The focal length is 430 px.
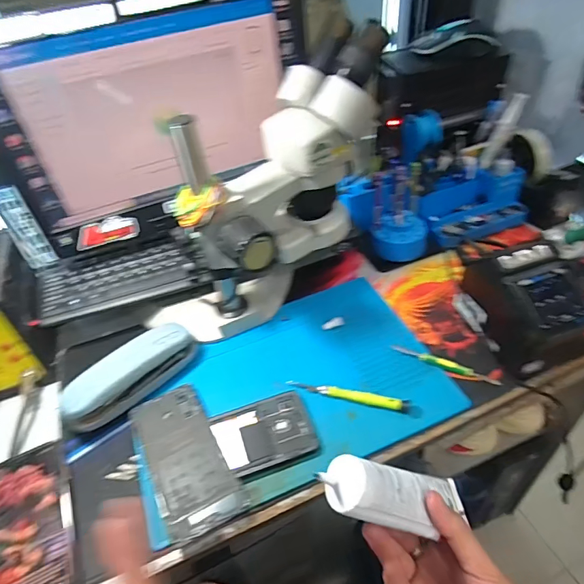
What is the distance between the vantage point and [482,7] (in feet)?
2.20

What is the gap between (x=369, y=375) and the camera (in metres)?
0.50

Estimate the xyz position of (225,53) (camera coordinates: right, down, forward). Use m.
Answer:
(-0.075, -0.271, 0.493)

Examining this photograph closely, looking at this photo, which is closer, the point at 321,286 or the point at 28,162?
the point at 28,162

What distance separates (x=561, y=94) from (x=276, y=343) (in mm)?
572

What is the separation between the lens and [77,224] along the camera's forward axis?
0.54 metres

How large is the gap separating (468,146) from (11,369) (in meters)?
0.70

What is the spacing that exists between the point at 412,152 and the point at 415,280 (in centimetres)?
18.5

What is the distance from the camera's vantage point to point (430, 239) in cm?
63.3

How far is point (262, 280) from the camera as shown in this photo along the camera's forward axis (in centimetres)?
60.2

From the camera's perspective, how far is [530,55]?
68.5 cm

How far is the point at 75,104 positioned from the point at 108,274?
0.21 m

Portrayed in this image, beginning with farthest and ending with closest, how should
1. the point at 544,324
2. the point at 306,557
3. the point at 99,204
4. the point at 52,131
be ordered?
1. the point at 306,557
2. the point at 99,204
3. the point at 52,131
4. the point at 544,324

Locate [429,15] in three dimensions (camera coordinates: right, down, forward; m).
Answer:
(0.212, -0.424, 0.665)

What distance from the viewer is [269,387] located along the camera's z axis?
19.96 inches

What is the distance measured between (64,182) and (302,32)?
33.4 centimetres

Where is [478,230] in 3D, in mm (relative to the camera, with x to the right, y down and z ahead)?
(269, -89, 626)

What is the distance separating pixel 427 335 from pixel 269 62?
14.95 inches

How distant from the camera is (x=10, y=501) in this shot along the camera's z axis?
0.42m

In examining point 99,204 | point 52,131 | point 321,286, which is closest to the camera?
point 52,131

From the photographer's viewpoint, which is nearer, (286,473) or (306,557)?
(286,473)

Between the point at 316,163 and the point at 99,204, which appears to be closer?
the point at 316,163

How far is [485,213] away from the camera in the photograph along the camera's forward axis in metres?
0.66
